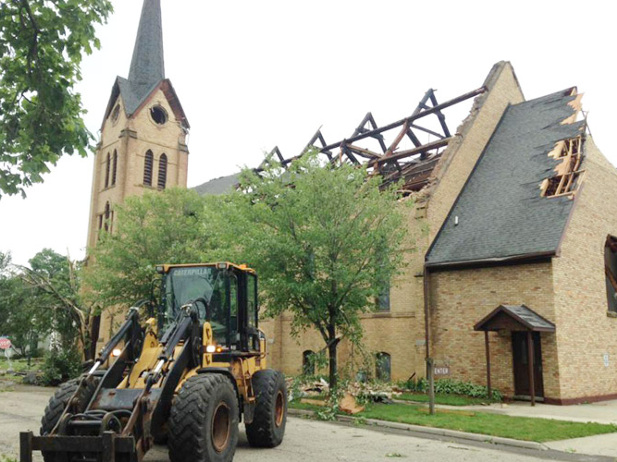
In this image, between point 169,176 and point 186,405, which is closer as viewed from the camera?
point 186,405

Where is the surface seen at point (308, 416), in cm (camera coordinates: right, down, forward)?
(0, 488, 1498)

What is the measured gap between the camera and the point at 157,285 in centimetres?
2313

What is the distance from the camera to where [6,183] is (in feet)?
24.2

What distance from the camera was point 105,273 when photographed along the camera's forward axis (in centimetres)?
2557

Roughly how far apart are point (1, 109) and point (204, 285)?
3.95 metres

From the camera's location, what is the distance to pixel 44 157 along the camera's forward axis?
7.73m

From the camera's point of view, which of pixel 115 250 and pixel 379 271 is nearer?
pixel 379 271

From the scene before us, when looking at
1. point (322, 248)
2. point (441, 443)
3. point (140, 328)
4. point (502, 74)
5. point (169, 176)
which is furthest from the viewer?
point (169, 176)

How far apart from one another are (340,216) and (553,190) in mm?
8913

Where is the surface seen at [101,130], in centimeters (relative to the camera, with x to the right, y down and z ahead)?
(-1693, -820, 4649)

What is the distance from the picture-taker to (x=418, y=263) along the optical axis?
21.4 metres

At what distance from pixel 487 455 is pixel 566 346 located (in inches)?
369

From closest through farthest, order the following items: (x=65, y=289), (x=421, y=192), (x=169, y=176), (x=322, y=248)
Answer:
1. (x=322, y=248)
2. (x=421, y=192)
3. (x=65, y=289)
4. (x=169, y=176)

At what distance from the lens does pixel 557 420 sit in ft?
44.2

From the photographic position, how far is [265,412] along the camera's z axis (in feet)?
31.8

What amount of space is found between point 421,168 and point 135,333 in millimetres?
19892

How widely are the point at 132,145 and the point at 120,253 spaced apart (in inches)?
743

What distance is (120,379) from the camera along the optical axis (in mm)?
8126

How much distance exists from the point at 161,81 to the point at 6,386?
2772cm

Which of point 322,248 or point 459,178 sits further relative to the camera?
point 459,178

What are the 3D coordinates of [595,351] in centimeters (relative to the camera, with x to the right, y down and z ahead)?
(954, 402, 1898)

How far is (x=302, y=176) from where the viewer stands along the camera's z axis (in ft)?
57.3
